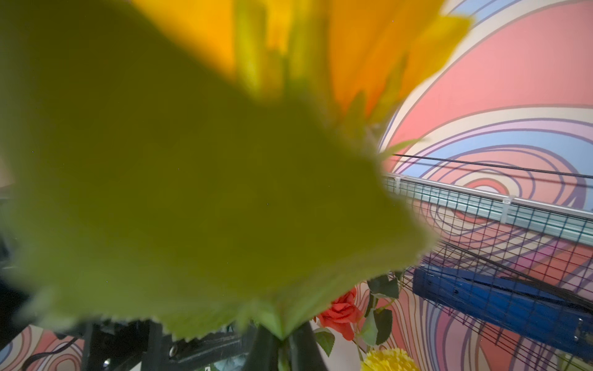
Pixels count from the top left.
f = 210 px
The surface at [261, 336] is at a depth of 6.8 cm.
The depth of the surface at [118, 352] is 14.7 cm.
Looking through the camera, the surface at [401, 122] is about 44.3 cm away.
A string stretched from the surface at [401, 122] to the surface at [531, 138] would measure 19.1 cm.
Measured from the camera, the surface at [531, 138] is 29.8 cm away.
